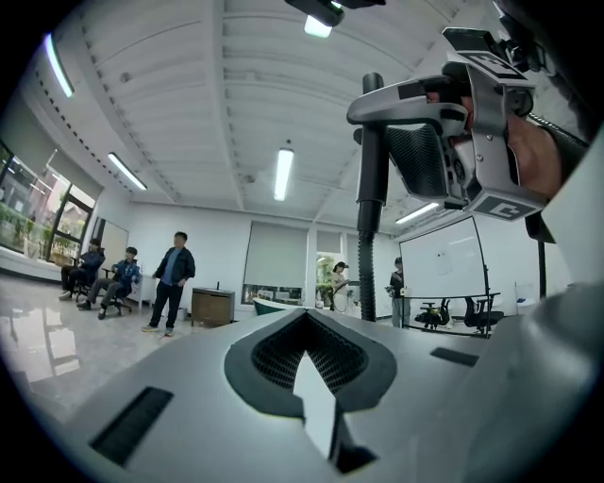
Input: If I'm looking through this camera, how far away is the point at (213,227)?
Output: I'd say 121.7 inches.
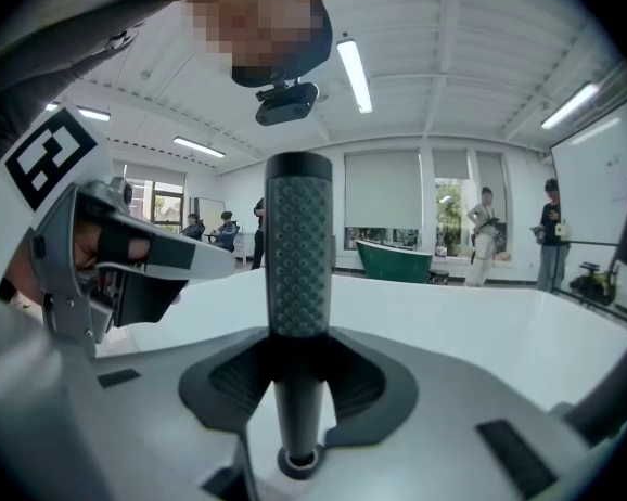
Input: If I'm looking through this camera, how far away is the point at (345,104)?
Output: I'd say 77.9 inches.
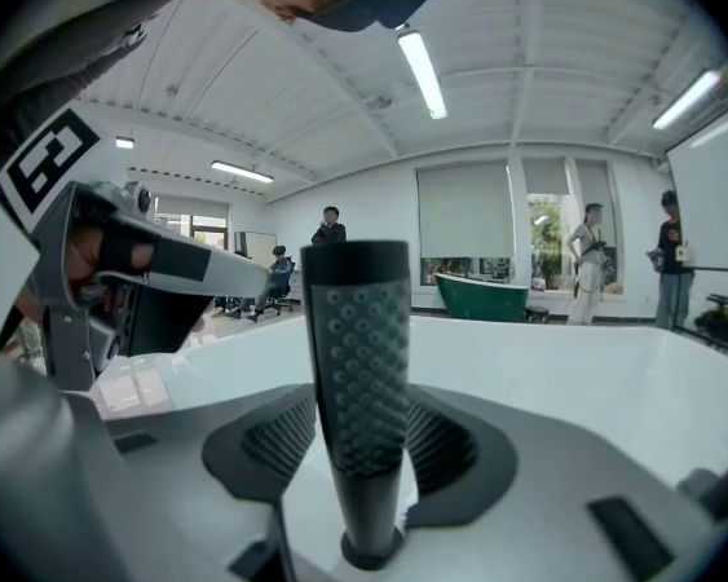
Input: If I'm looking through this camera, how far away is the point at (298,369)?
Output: I'd say 15.1 inches.
